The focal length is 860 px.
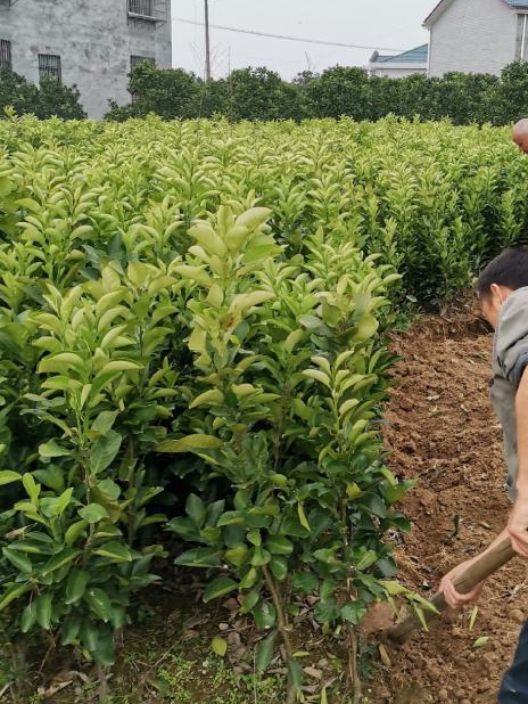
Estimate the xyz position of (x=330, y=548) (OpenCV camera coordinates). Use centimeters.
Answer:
(20, 59, 256)

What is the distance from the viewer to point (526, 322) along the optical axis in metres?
2.27

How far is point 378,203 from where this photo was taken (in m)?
5.96

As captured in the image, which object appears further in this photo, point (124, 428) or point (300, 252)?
point (300, 252)

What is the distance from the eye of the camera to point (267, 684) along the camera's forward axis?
2802 mm

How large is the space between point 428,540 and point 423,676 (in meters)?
0.96

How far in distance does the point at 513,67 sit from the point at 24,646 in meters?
25.0

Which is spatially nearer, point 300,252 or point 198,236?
point 198,236

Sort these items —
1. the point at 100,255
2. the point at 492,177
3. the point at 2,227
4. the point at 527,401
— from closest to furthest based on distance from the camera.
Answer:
the point at 527,401 → the point at 100,255 → the point at 2,227 → the point at 492,177

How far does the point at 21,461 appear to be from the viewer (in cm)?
273

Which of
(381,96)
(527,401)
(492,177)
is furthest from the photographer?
(381,96)

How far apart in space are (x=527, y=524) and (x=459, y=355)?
159 inches

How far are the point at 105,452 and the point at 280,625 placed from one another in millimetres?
829

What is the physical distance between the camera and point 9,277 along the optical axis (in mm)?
2870

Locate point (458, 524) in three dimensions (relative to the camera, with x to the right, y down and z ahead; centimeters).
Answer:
(88, 78, 385)

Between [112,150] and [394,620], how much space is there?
414 centimetres

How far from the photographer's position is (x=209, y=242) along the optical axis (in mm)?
2372

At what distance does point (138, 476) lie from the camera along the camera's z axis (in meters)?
2.59

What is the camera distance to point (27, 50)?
85.3 feet

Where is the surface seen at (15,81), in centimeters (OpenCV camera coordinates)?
(-634, -691, 2236)

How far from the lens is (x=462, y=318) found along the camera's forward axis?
6.89m

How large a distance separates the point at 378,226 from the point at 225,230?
132 inches

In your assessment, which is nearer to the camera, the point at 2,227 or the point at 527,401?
the point at 527,401
